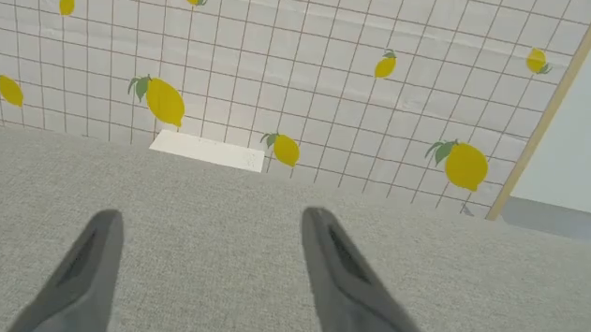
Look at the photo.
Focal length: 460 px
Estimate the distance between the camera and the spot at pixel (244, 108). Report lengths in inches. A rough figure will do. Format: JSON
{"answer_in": 36}
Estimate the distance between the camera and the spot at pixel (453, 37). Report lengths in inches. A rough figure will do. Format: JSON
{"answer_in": 34}
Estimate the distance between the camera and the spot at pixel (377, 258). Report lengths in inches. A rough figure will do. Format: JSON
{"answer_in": 13}
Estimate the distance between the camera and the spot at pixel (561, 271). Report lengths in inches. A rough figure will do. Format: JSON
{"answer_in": 15}
